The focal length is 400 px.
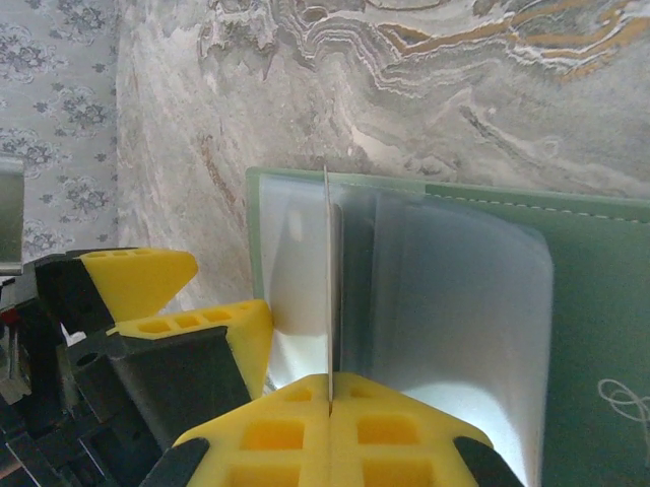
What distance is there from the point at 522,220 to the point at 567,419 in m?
0.04

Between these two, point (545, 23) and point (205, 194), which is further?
point (205, 194)

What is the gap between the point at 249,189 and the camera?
19.8cm

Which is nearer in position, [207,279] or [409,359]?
[409,359]

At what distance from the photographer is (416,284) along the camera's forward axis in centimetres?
11.2

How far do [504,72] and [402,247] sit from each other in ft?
0.17

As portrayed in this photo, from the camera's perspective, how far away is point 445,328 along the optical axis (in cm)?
10.5

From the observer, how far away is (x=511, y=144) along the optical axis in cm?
9.1

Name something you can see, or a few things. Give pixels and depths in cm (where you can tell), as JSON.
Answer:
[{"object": "thin card", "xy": [329, 264]}, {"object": "open green card holder", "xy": [599, 304], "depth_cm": 7.8}]

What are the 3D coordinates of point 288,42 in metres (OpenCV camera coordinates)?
(-0.016, -0.084, 0.164)

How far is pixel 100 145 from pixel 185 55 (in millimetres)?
343

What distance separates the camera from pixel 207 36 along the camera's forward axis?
0.23 meters

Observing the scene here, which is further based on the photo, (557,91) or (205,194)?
(205,194)

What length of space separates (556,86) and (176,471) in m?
0.10

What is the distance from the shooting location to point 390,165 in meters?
0.12

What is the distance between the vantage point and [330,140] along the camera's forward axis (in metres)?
0.14

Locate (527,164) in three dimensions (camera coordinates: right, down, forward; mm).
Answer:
(45, -18, 88)

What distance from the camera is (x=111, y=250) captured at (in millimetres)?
238
